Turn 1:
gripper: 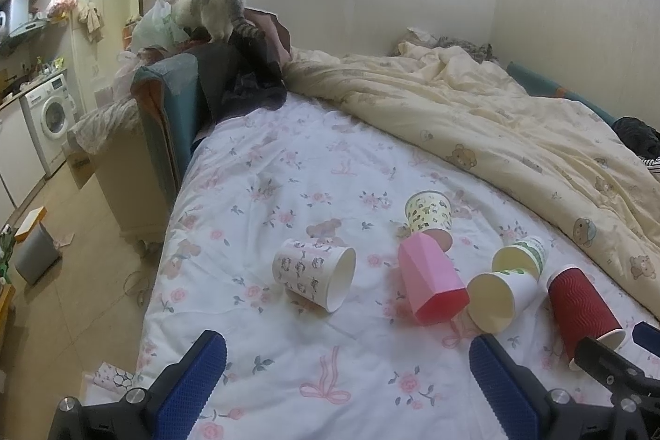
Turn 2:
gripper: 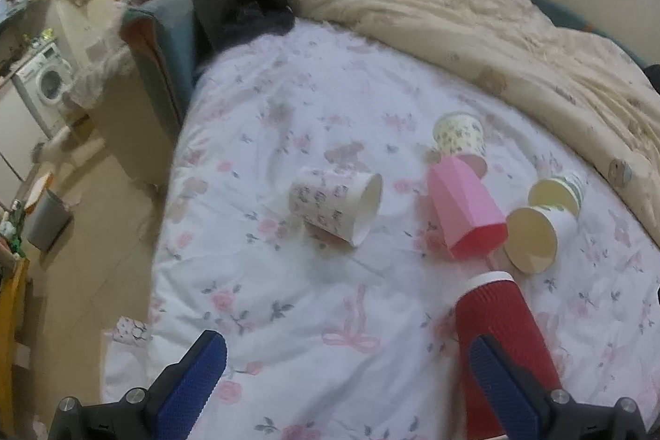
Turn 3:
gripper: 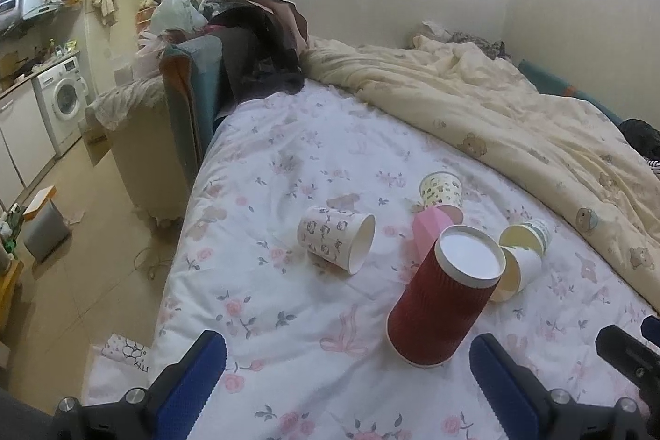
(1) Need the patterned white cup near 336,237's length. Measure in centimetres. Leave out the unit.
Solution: 9.2
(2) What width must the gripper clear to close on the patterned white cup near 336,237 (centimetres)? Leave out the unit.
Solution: 5.9
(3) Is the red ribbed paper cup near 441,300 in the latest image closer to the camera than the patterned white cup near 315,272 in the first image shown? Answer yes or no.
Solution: Yes.
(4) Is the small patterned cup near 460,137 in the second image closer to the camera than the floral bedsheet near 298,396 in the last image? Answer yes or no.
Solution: No.
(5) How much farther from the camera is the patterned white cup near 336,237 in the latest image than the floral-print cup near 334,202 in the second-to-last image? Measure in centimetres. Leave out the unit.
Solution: 6.3
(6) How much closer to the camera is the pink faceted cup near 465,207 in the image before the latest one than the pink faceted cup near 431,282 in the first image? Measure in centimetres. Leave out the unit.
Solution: 3.8
